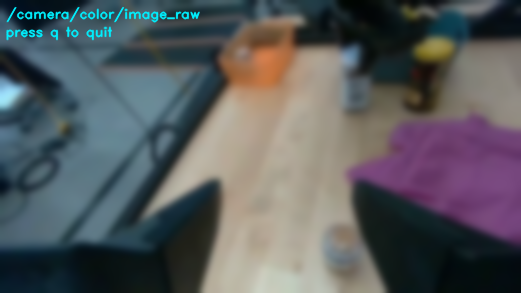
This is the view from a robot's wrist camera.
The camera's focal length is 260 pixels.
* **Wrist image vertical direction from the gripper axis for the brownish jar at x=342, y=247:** Down.
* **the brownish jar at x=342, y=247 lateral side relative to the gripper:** Right.
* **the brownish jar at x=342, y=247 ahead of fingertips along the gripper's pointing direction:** 4.4 inches.
